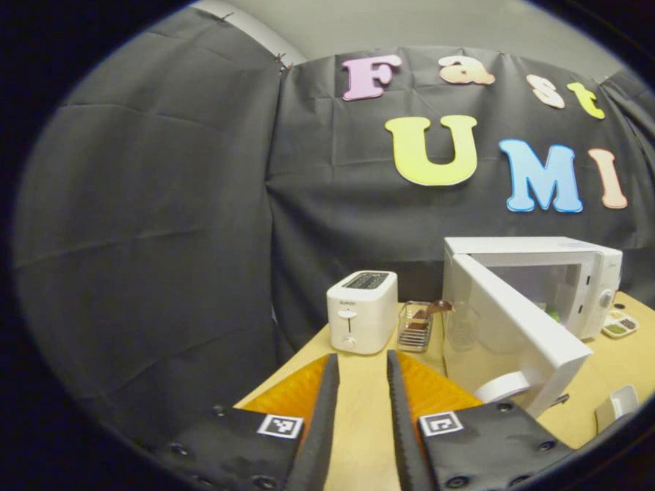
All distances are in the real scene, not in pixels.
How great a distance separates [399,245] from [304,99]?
879 millimetres

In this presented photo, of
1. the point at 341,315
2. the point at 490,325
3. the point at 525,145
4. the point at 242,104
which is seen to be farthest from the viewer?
the point at 242,104

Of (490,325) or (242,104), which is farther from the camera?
(242,104)

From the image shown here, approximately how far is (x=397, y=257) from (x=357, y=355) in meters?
0.411

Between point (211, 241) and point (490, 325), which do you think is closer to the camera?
point (490, 325)

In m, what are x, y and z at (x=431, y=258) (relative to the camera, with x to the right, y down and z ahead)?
(0.353, 0.052, 0.743)

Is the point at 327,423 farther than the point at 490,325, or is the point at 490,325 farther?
the point at 490,325

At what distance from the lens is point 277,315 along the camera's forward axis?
98.5 cm

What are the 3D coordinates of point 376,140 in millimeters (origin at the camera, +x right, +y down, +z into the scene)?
(173, -451, 790)

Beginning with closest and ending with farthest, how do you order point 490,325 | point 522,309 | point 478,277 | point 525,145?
point 522,309, point 490,325, point 478,277, point 525,145

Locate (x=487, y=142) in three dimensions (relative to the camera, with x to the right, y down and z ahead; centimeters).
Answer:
(58.4, -45.2, 65.2)

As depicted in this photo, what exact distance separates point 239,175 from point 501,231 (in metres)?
0.972

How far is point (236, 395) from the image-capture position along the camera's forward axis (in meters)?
0.650

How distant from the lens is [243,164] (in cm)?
80.1

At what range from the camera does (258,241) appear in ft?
2.827

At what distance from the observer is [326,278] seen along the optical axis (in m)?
0.897

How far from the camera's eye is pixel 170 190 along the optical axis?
0.565 metres

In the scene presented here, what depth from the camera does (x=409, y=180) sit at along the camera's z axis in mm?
746

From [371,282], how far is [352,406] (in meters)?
0.325

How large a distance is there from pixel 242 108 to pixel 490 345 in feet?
3.595

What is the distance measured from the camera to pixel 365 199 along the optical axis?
79.9 cm

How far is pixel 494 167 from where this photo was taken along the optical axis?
651 millimetres

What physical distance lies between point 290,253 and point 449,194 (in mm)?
643
